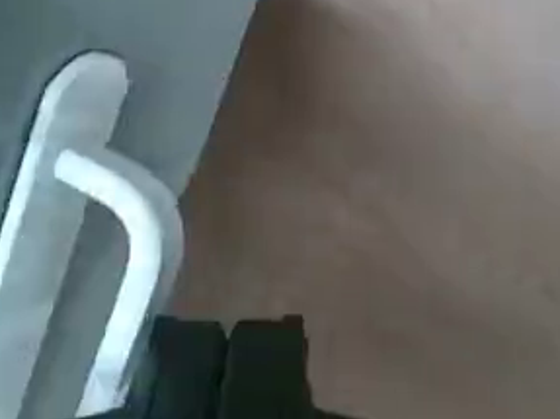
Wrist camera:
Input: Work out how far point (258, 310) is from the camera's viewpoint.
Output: Approximately 44.7 cm.
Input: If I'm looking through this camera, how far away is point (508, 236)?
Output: 39.1 cm, roughly.
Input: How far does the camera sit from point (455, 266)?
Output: It's roughly 40.3 cm from the lens.
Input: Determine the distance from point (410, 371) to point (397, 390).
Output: Estimated: 1.4 cm.
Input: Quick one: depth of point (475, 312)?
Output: The camera is 40.5 cm from point (475, 312).
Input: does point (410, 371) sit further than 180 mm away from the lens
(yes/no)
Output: Yes
